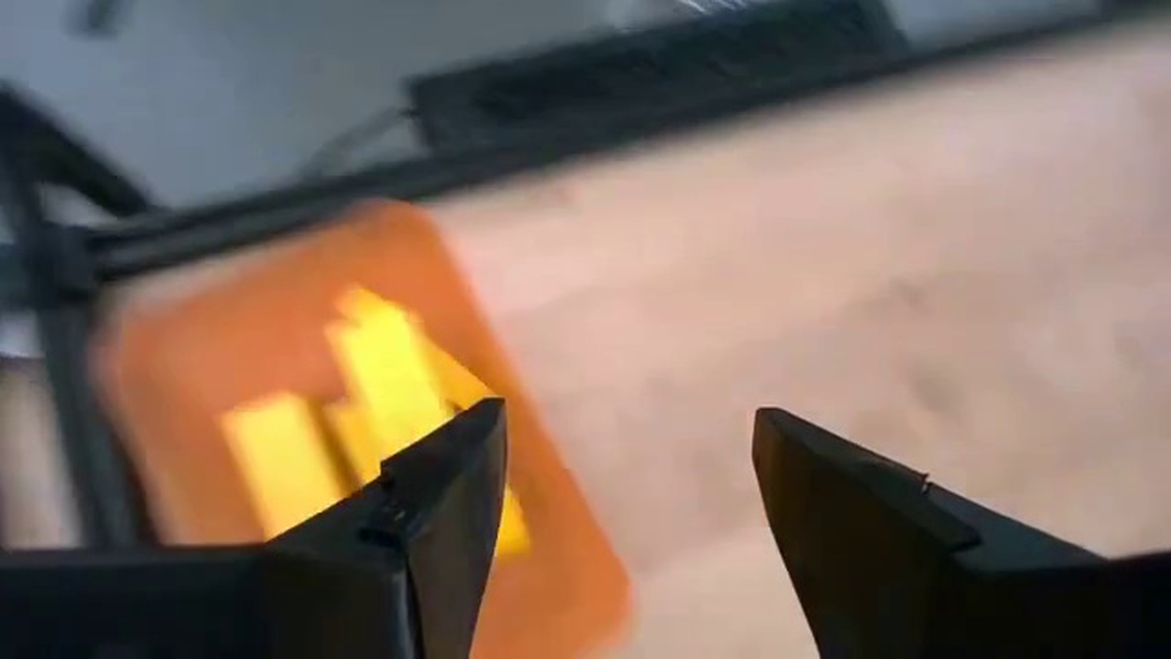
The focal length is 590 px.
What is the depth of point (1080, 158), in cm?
37.7
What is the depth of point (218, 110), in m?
1.13
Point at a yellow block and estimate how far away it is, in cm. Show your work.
Location: (269, 427)
Edges: (243, 477), (323, 444)
Span in pixels = sqrt((323 - 243)^2 + (477 - 444)^2) = 87 px
Real span ≈ 3.3 cm
Distance from the camera = focal length * real span / span in pixels = 590 * 3.3 / 87 = 22.4 cm
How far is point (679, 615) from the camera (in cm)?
28.2
